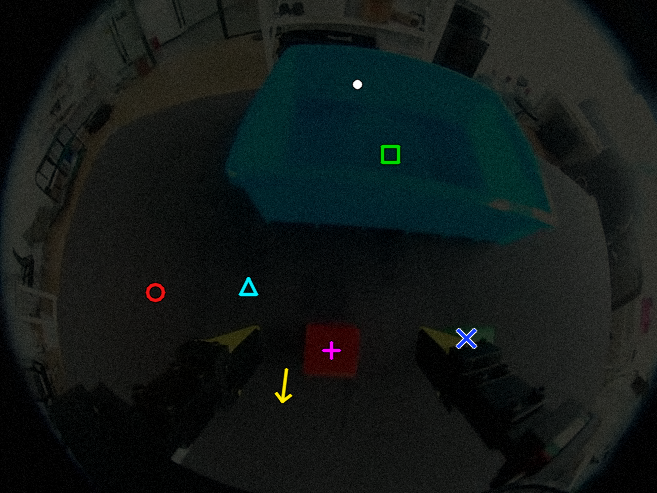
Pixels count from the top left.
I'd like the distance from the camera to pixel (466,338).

approximately 12 cm

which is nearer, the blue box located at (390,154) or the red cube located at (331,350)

the red cube

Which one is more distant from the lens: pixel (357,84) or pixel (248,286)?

pixel (357,84)

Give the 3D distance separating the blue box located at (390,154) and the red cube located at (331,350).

approximately 17 cm

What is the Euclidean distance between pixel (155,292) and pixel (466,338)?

approximately 24 cm

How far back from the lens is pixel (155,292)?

approximately 13 cm

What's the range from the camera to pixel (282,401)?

approximately 12 cm

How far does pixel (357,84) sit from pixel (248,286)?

approximately 21 cm

